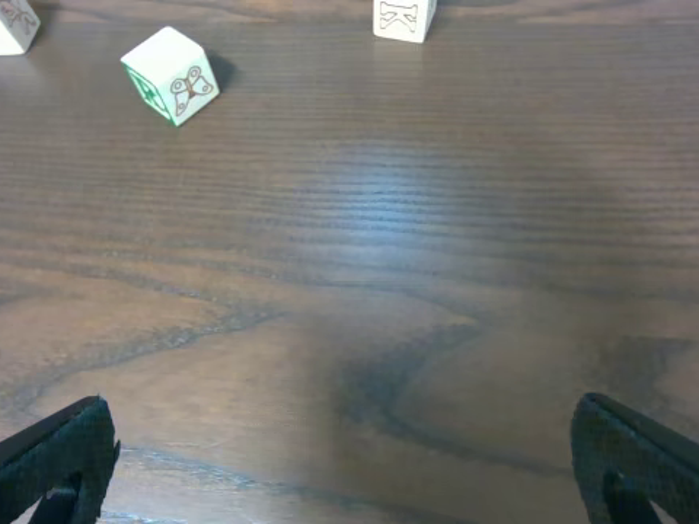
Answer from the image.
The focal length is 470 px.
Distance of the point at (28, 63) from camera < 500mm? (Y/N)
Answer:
Y
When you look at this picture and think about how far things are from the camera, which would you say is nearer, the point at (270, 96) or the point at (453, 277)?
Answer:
Looks like the point at (453, 277).
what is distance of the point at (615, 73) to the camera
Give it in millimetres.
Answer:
Close to 241mm.
